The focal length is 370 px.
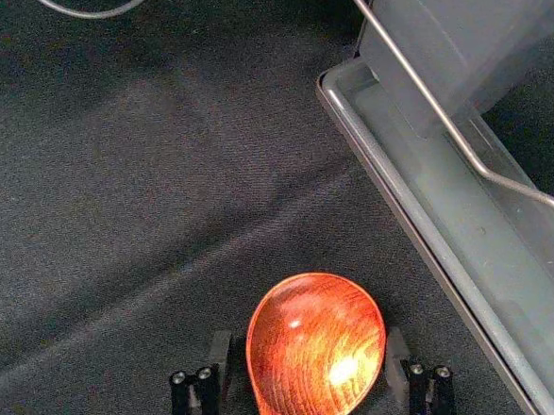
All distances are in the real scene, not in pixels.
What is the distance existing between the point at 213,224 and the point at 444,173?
131 millimetres

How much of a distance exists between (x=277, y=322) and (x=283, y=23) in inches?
7.39

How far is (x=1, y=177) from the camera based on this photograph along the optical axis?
214mm

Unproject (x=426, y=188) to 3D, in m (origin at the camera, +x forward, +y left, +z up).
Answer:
(0.201, -0.081, 0.011)

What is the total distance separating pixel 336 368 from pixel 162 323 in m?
0.090

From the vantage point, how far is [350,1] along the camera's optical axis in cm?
24.8

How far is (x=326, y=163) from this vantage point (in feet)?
0.713

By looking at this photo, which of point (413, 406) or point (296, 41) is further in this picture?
point (296, 41)

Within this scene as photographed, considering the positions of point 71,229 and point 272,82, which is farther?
point 272,82

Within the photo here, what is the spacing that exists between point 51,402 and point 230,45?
0.221 m

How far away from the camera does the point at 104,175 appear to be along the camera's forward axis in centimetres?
21.5

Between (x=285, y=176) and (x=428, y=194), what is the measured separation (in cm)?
8.0

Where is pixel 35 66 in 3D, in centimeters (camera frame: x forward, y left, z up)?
(23.3, 15.2, 8.9)

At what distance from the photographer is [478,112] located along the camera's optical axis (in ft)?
0.548

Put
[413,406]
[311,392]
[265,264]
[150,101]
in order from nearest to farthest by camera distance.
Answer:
1. [413,406]
2. [311,392]
3. [265,264]
4. [150,101]

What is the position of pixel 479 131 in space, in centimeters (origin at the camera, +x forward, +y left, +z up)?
(20.5, -11.4, 4.3)

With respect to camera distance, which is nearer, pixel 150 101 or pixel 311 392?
pixel 311 392

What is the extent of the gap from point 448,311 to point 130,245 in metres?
0.174

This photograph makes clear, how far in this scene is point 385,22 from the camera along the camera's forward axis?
16.0cm

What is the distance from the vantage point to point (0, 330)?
0.189 meters

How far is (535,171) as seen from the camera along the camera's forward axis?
0.709 ft

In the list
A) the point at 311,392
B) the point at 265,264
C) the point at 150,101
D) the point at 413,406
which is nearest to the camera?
the point at 413,406

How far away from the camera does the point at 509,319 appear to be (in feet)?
0.601
